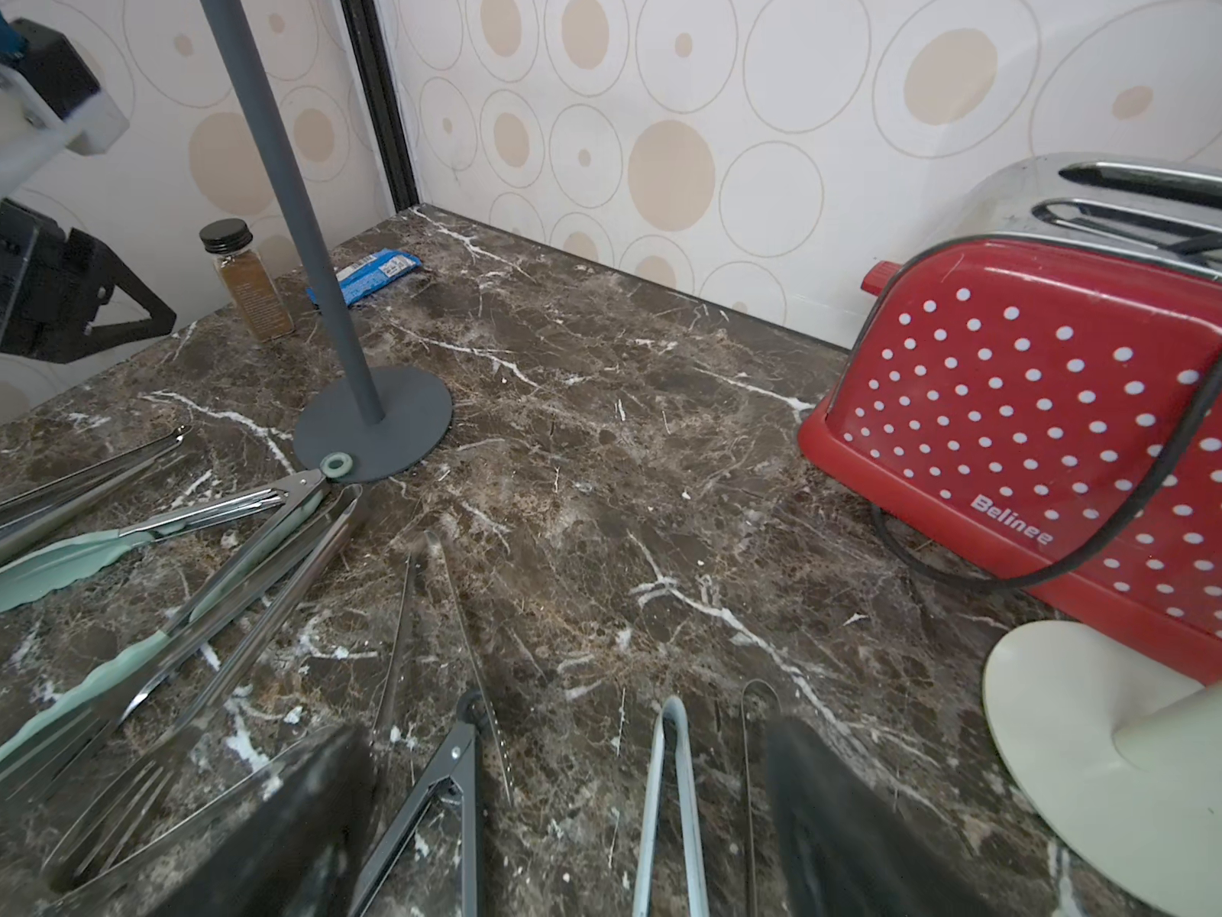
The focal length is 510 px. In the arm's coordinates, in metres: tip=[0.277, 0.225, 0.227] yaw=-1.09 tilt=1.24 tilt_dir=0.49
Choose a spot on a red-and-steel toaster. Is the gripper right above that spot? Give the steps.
Red-and-steel toaster: pixel (1046, 335)
Going straight down, the gripper lands at: (583, 903)
Offset right in the image ≈ 0.242 m
Offset up in the image ≈ 0.195 m
Image right, in the arm's axes = (cos(yaw), sin(yaw)) = (cos(-1.09), sin(-1.09)) = (0.462, -0.887)
Image up, in the arm's axes = (-sin(yaw), cos(yaw)) = (0.887, 0.462)
Move = offset right × image right + offset up × image up = 0.242 × (0.462, -0.887) + 0.195 × (0.887, 0.462) = (0.285, -0.125) m
Target = tip + move = (0.277, 0.225) + (0.285, -0.125) = (0.562, 0.100) m
Distance to move = √(0.285² + (-0.125)²) = 0.311 m
Lined up (within 0.02 m)? 0.311 ≥ 0.02, so no
